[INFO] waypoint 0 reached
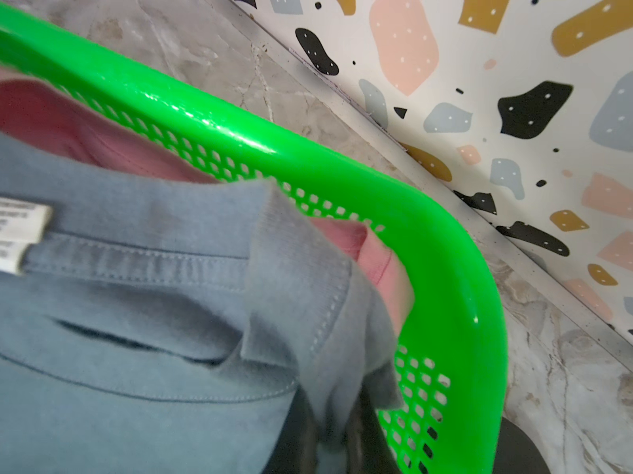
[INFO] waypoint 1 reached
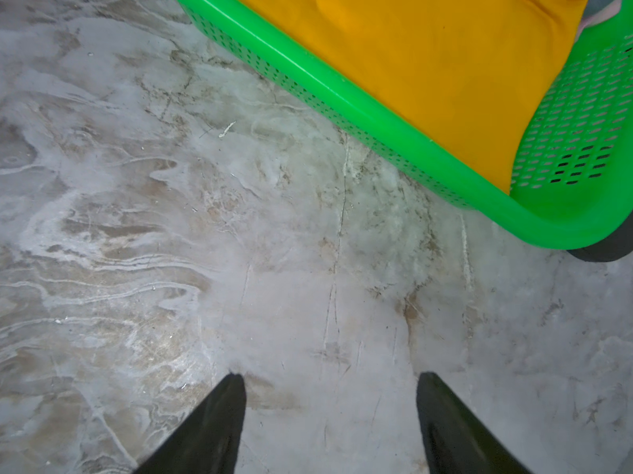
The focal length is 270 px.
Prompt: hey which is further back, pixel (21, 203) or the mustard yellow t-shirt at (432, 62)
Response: pixel (21, 203)

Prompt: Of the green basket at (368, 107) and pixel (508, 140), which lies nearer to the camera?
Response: green basket at (368, 107)

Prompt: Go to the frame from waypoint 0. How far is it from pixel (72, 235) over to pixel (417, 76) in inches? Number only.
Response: 8

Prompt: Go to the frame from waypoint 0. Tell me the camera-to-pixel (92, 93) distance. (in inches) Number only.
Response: 5

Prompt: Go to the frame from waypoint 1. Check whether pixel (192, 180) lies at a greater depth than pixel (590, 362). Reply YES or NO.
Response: NO

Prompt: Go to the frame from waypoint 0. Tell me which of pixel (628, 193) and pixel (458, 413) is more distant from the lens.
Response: pixel (628, 193)

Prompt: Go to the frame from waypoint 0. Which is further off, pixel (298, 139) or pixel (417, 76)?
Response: pixel (417, 76)

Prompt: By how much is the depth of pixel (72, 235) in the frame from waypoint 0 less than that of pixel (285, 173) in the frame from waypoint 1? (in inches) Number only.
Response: 5

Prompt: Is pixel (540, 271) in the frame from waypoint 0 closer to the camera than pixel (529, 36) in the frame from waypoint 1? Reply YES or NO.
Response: NO

